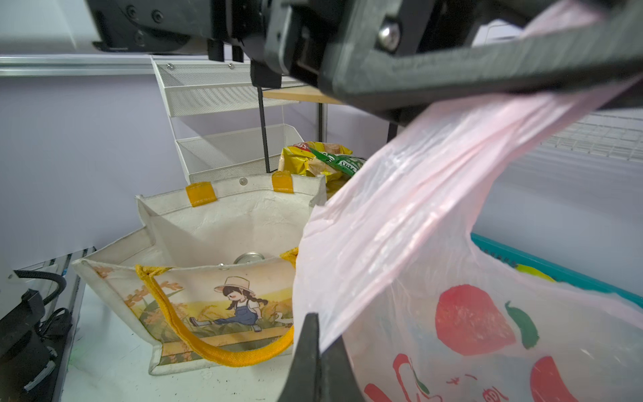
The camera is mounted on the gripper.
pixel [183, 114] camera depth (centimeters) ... 48.9
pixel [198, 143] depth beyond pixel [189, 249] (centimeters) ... 23.9
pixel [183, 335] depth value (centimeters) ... 26.7
